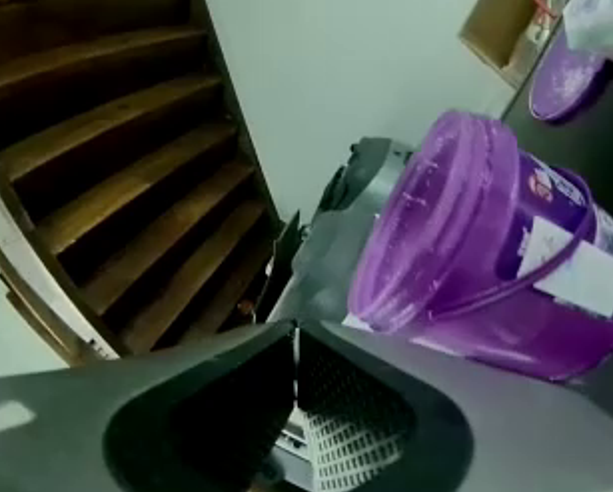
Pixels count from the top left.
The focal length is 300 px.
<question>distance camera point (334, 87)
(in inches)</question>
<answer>Approximately 52.6 in.</answer>
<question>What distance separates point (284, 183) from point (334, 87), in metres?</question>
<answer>The distance is about 0.662 m.</answer>
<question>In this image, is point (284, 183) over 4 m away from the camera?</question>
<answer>no</answer>
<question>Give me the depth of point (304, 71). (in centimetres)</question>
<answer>About 132.9 cm.</answer>
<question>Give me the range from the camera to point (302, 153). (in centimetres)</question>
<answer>Looks like 161.5 cm.</answer>
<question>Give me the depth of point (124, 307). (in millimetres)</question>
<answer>Around 1151 mm.</answer>
